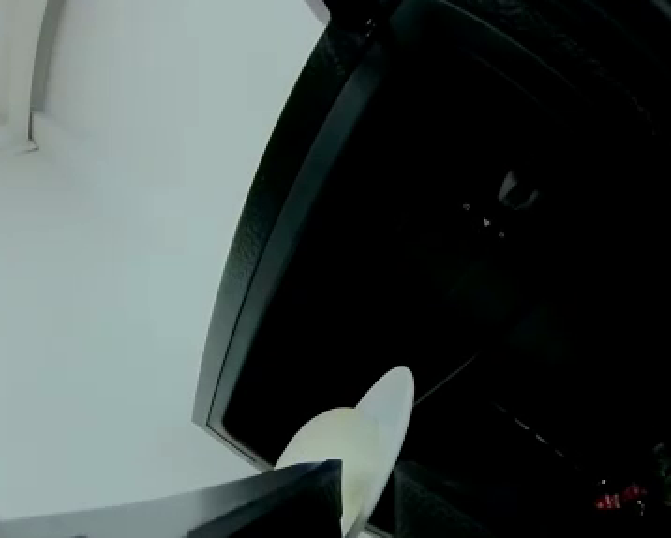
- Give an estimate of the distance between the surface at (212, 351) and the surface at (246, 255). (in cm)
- ~8.2cm
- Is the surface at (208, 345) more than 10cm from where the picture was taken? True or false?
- True
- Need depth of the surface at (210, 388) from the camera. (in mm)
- ~200mm
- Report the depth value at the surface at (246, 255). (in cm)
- ~13.8cm
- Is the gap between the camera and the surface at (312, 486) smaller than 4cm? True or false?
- False
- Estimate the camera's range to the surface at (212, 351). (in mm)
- ~179mm
